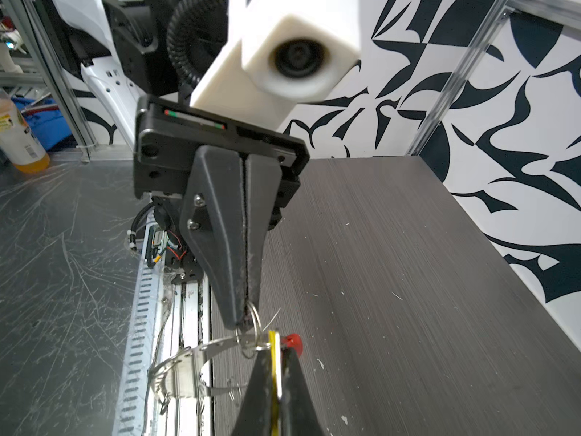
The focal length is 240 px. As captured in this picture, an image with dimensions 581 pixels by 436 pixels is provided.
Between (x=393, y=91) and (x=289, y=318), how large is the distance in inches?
26.57

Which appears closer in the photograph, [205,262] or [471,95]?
[205,262]

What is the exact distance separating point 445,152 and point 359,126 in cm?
28.5

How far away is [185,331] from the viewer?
39.9 centimetres

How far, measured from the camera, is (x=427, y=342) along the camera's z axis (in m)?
0.47

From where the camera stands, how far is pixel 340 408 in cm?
37.8

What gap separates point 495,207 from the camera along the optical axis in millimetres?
687

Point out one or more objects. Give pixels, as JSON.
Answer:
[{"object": "keyring", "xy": [185, 364]}]

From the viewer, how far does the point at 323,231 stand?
23.20 inches

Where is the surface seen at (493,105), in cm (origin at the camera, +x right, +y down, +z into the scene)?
(53.2, -27.6, 68.2)

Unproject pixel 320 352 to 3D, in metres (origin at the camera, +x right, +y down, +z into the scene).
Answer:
(0.049, 0.218, 0.421)

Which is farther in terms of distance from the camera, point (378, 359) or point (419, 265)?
point (419, 265)

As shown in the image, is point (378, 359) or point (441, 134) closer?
point (378, 359)

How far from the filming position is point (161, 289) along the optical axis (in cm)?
43.1

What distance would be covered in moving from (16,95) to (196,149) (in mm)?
1027

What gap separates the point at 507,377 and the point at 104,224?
32.33 inches

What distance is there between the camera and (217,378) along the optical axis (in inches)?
14.56

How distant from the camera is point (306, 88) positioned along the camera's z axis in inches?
3.86
